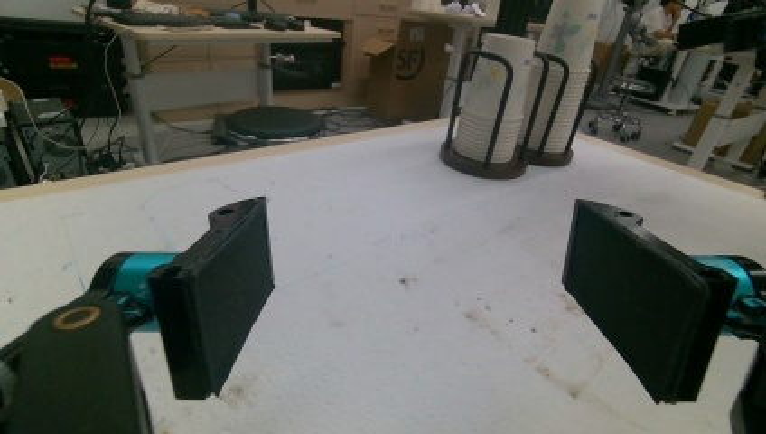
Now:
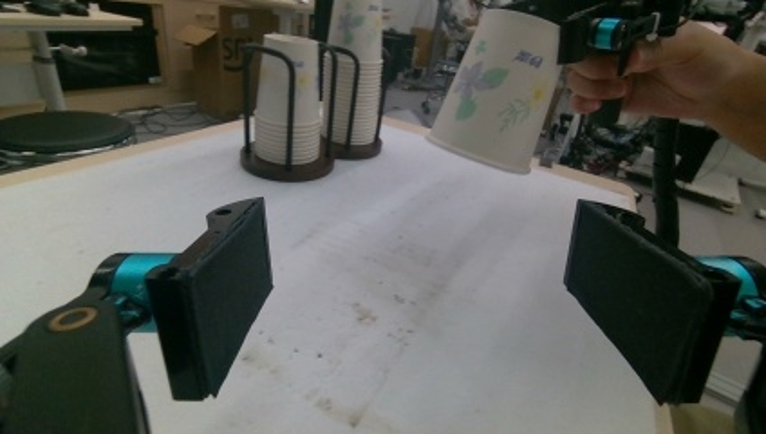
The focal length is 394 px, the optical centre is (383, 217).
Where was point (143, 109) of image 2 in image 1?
[323, 109]
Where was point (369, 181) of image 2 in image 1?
[562, 187]
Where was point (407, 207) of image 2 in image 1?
hidden
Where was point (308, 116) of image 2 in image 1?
[513, 118]
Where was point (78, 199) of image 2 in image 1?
[321, 170]
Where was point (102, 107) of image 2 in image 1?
[293, 106]
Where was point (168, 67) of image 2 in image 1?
[348, 75]
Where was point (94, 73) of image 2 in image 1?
[292, 77]
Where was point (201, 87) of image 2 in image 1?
[372, 93]
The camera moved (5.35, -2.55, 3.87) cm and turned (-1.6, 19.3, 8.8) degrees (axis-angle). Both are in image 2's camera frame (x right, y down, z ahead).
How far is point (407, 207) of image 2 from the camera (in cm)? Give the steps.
In image 1: hidden, so can't triangulate
Depth by eye ≈ 40.8 cm
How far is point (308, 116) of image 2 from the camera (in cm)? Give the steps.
In image 1: (513, 118)
Lens distortion: small
Corrected for the turn = (513, 118) rotated by (1.6, -19.3, -8.8) degrees = (360, 103)
Shift in x = 360 - 308 = 52 px
Pixels from centre = 360 - 383 = -23 px
Depth = (focal length × move right - pixels from centre × move ahead) / shift = (394 × 5.35 - (-23) × 3.87) / 52 = (2107.9 - (-89.01)) / 52 = 2196.91 / 52 = 42.2 cm
